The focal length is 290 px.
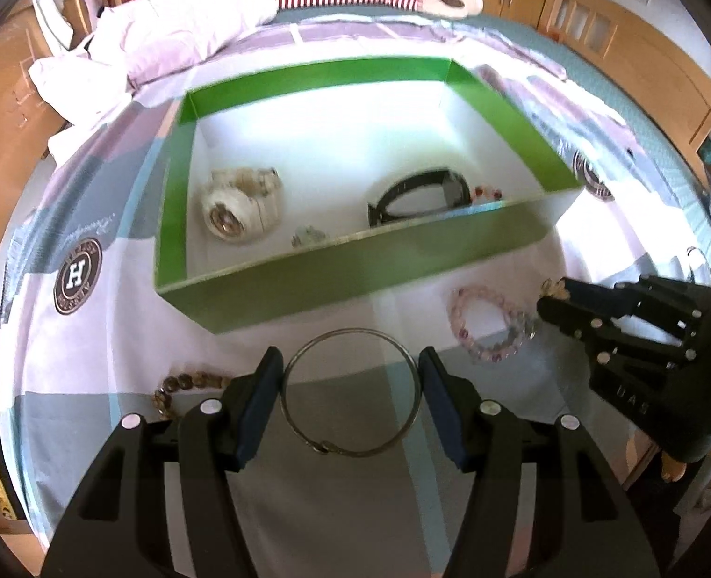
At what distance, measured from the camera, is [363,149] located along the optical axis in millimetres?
245

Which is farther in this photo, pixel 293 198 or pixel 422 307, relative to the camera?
pixel 293 198

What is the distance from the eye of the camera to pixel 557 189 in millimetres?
176

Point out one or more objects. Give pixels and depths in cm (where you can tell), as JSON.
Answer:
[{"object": "thin silver bangle", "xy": [373, 449]}, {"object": "brown bead bracelet", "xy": [186, 388]}, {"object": "green box", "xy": [349, 280], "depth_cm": 16.0}, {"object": "black watch", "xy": [420, 191], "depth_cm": 22.6}, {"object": "white watch", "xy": [238, 205], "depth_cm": 16.9}]

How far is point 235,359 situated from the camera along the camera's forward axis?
0.17m

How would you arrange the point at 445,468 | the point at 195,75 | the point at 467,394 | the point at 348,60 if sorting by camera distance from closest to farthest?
the point at 467,394, the point at 445,468, the point at 348,60, the point at 195,75

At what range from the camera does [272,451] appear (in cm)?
14.5

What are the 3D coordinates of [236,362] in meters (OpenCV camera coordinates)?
(-0.074, 0.046, 0.165)

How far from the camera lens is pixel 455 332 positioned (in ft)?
0.59

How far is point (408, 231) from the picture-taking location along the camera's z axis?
13.1cm

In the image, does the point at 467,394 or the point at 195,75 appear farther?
the point at 195,75

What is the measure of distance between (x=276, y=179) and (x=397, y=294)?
124 millimetres

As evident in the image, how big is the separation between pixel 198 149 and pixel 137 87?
1.009 ft

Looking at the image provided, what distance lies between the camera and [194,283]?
0.11 m

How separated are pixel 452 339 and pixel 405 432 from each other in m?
0.07

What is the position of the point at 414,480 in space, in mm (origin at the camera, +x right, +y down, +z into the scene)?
(36, 114, 142)

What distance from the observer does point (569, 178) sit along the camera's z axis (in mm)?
162

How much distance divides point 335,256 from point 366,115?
22.1 centimetres
